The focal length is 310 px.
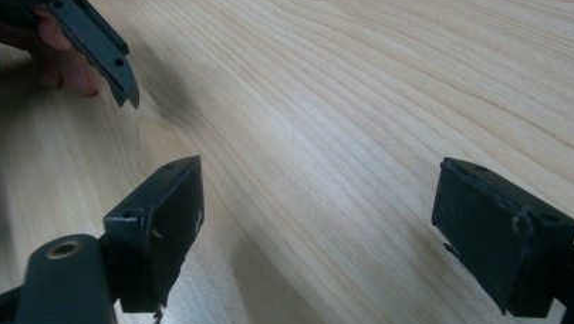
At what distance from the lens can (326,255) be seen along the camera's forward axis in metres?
0.108

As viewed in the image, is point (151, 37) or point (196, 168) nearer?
point (196, 168)

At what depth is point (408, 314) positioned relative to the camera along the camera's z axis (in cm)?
9.5

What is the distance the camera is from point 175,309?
10.5cm

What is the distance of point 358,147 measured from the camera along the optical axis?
13.1 cm

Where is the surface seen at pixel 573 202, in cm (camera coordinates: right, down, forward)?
(10.0, 1.4, 10.7)

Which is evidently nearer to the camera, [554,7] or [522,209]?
[522,209]

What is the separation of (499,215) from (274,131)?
0.094m

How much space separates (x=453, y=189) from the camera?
83 millimetres

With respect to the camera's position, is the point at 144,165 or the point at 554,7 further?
the point at 554,7

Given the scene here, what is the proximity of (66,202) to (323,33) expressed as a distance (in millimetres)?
154

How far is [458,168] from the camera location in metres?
0.082

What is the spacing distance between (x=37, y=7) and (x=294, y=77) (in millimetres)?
111

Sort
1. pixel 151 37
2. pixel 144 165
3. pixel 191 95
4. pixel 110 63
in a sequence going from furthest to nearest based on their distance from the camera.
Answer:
pixel 151 37 → pixel 191 95 → pixel 144 165 → pixel 110 63

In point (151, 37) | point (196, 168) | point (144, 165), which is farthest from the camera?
point (151, 37)

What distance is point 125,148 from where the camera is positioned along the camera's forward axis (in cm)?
14.7

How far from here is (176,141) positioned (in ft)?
0.477

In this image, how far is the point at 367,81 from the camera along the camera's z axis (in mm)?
151

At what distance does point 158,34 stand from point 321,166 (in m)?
0.143

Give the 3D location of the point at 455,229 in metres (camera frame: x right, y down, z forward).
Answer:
(0.046, 0.018, 0.084)

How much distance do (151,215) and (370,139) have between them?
0.097 m

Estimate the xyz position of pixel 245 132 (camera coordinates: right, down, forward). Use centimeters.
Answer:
(-1.9, -1.3, 14.3)

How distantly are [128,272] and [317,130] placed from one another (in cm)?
9.7
